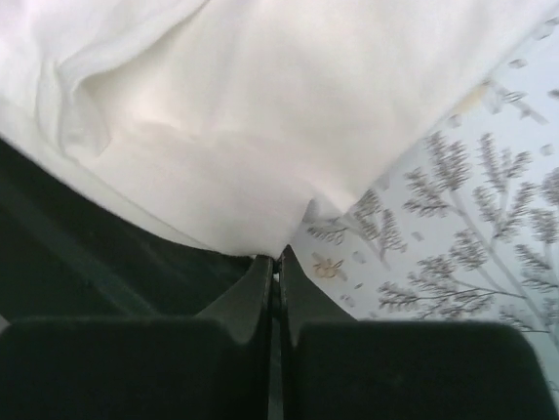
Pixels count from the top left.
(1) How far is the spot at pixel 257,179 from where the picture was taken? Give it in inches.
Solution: 6.3 inches
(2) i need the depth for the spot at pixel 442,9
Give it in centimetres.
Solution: 13.9 centimetres
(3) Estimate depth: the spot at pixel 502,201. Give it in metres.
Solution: 0.158 metres
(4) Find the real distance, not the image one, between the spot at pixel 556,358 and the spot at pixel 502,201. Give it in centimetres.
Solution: 8.0 centimetres
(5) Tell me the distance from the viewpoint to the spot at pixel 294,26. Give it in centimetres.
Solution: 14.5 centimetres
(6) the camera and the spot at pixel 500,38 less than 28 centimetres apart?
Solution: yep
